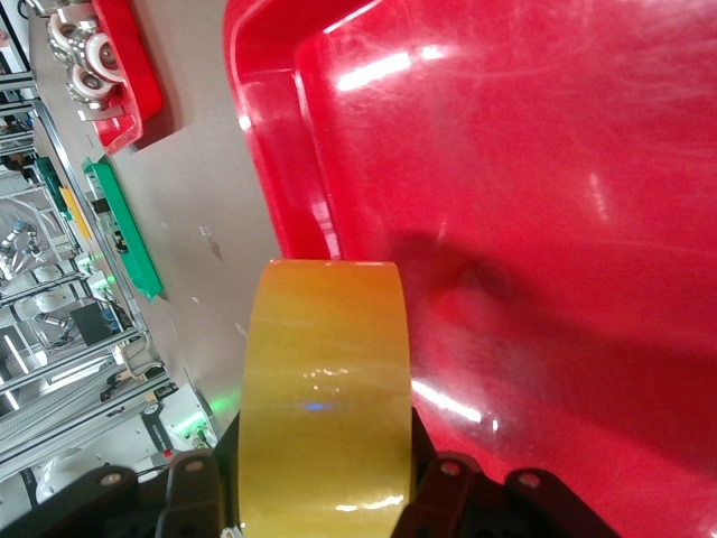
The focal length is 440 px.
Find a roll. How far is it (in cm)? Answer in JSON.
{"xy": [326, 371], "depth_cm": 12.8}
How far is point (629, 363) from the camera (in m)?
0.143
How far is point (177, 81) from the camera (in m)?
0.379
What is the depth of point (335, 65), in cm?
20.2
